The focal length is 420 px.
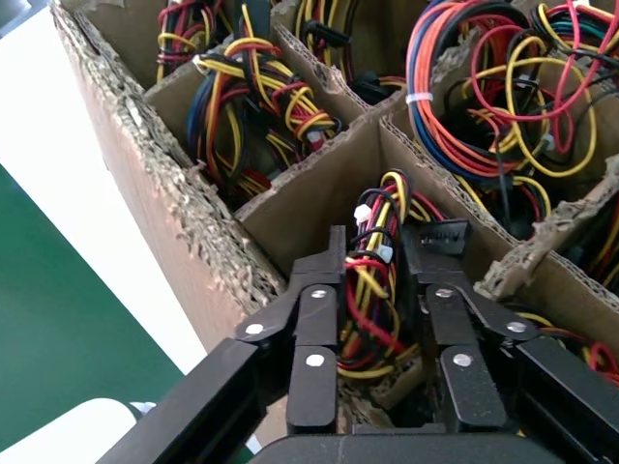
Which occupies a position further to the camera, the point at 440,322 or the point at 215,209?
the point at 215,209

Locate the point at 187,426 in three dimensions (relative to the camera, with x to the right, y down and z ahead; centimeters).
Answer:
(-2.1, 3.4, 7.5)

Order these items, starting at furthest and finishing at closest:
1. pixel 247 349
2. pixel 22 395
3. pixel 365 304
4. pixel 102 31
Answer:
pixel 22 395 → pixel 102 31 → pixel 365 304 → pixel 247 349

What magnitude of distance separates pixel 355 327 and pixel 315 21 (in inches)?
6.85

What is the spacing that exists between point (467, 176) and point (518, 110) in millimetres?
43

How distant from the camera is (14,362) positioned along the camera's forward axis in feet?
3.953

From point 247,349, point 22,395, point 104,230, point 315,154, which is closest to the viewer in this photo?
point 247,349

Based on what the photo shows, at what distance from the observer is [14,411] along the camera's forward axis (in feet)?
3.761

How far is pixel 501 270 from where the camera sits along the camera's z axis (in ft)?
0.476

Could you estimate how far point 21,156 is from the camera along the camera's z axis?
24.01 inches

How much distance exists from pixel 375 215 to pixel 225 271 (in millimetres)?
58

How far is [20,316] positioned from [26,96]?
2.781 ft

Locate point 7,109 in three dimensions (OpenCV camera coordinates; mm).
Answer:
(-443, -180, 658)

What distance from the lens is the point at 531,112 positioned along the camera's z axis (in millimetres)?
181

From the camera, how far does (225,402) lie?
0.084m

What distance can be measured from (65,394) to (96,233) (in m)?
0.828

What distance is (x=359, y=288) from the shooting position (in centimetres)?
13.5

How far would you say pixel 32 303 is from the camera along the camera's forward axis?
127.0 cm

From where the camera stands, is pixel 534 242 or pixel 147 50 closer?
pixel 534 242

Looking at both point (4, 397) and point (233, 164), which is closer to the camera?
point (233, 164)

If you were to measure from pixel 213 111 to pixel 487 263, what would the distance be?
145 millimetres

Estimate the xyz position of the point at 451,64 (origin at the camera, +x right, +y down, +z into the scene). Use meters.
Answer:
(0.064, -0.076, 0.187)

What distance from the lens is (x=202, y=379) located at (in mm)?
85
